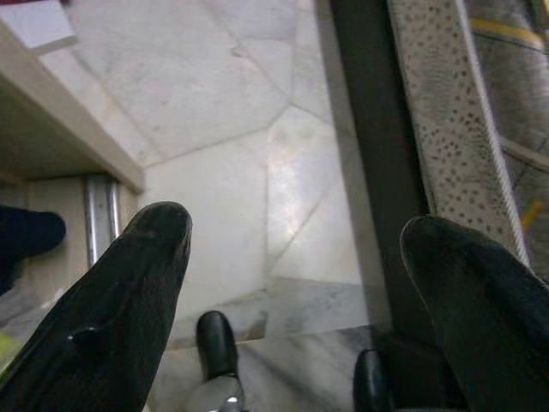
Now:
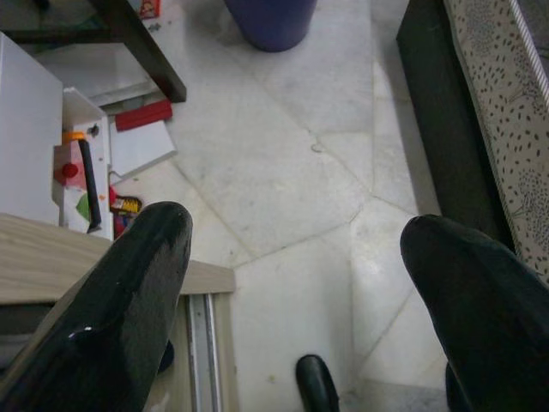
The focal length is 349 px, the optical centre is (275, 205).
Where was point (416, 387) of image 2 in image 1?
[324, 282]
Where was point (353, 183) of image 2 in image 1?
[273, 90]
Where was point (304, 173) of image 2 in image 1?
[223, 76]
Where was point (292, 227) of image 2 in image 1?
[208, 129]
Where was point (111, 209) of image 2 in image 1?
out of view
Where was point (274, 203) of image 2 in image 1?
[190, 104]
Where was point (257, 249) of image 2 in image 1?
[170, 150]
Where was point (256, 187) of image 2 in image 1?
[171, 86]
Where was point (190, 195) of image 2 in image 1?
[93, 89]
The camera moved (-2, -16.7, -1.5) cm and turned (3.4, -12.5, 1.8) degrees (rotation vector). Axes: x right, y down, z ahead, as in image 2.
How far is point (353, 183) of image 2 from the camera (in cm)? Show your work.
Match in image 1: (273, 90)
Lens distortion: small
With the camera's turn undone = (273, 90) rotated by (-3.4, 12.5, -1.8) degrees = (346, 109)
Parallax in y = 109 - 183 = -74 px
Pixels from centre = 109 - 205 = -96 px
Depth = (focal length × move down - pixels from centre × move ahead) / parallax = (349 × (-16.7) - (-96) × (-1.5)) / (-74) = (-5828.3 - 144) / (-74) = -5972.3 / (-74) = 80.7 cm
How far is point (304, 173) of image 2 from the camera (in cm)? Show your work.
Match in image 1: (223, 76)
Lens distortion: small
With the camera's turn undone = (223, 76) rotated by (-3.4, 12.5, -1.8) degrees = (296, 101)
Parallax in y = 101 - 173 = -72 px
Pixels from centre = 101 - 205 = -104 px
Depth = (focal length × move down - pixels from centre × move ahead) / parallax = (349 × (-16.7) - (-104) × (-1.5)) / (-72) = (-5828.3 - 156) / (-72) = -5984.3 / (-72) = 83.1 cm
